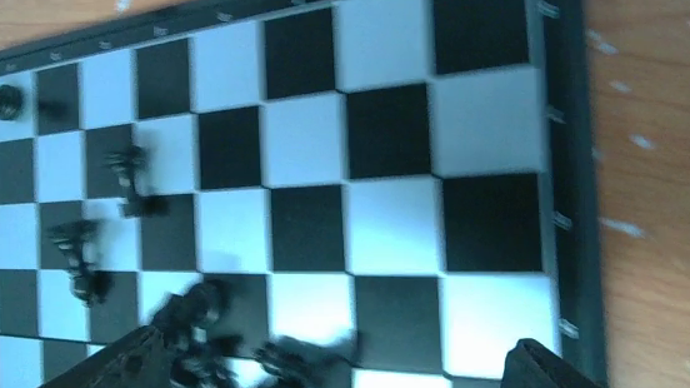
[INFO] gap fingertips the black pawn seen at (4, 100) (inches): 9
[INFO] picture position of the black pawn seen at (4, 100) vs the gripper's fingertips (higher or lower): higher
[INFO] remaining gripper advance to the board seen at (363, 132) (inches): 3
